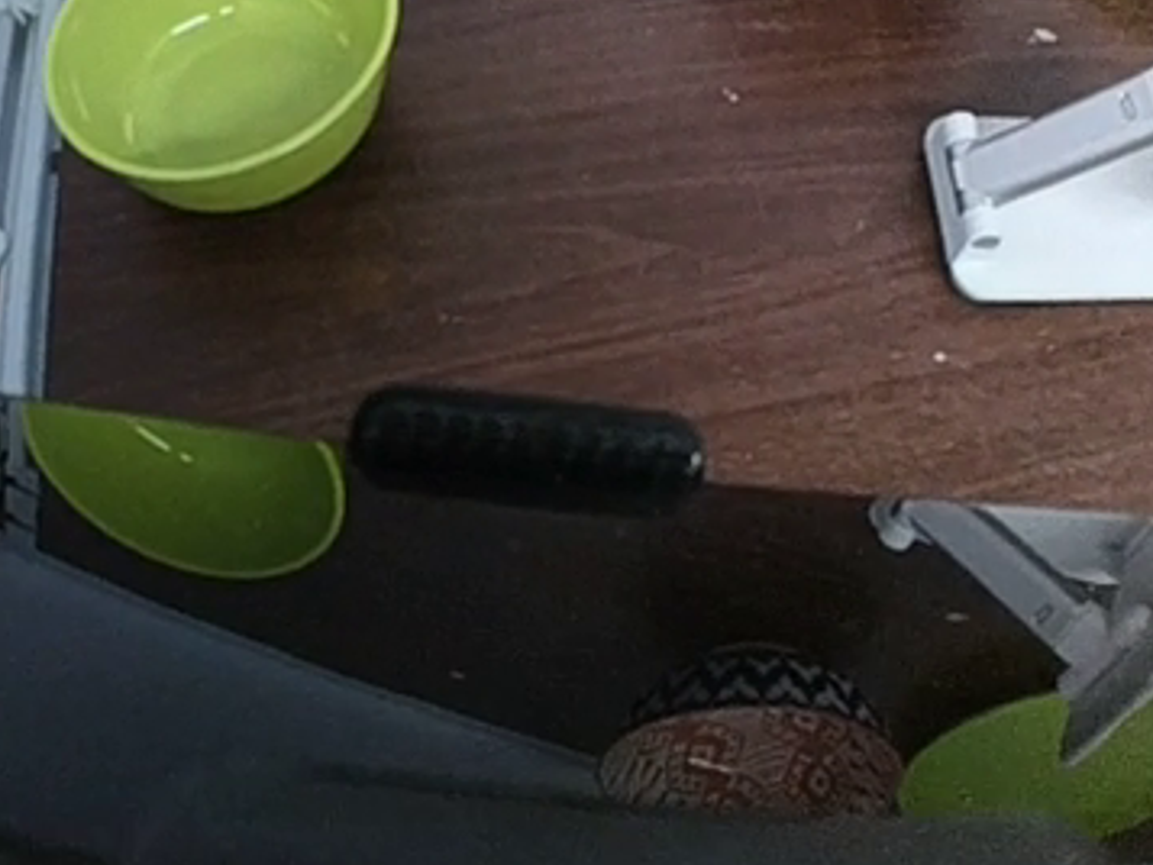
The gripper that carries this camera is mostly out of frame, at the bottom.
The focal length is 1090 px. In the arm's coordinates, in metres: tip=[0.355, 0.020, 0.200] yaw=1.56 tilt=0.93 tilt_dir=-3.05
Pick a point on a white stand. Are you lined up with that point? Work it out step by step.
White stand: at (1132, 188)
Spot straight below the gripper: (531, 841)
Error right in the picture: about 0.208 m
Error up in the picture: about 0.180 m
Picture right, in the arm's axes = (cos(yaw), sin(yaw)) = (cos(1.56), sin(1.56)) = (0.011, 1.000)
Picture up, in the arm's axes = (-sin(yaw), cos(yaw)) = (-1.000, 0.011)
Move = error right * picture right + error up * picture up = 0.208 * (0.011, 1.000) + 0.180 * (-1.000, 0.011) = (-0.178, 0.210) m
Target = tip + move = (0.355, 0.020) + (-0.178, 0.210) = (0.177, 0.230) m
Length of the move = sqrt((-0.178)^2 + 0.210^2) = 0.275 m
Lined up (within 0.02 m)? 0.275 >= 0.02, so no
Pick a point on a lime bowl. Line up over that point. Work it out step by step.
Lime bowl: at (221, 50)
Spot straight below the gripper: (531, 841)
Error right in the picture: about -0.097 m
Error up in the picture: about 0.250 m
Picture right, in the arm's axes = (cos(yaw), sin(yaw)) = (cos(1.56), sin(1.56)) = (0.011, 1.000)
Picture up, in the arm's axes = (-sin(yaw), cos(yaw)) = (-1.000, 0.011)
Move = error right * picture right + error up * picture up = -0.097 * (0.011, 1.000) + 0.250 * (-1.000, 0.011) = (-0.251, -0.094) m
Target = tip + move = (0.355, 0.020) + (-0.251, -0.094) = (0.104, -0.074) m
Length of the move = sqrt((-0.251)^2 + (-0.094)^2) = 0.268 m
Lined up already (within 0.02 m)? 0.268 >= 0.02, so no
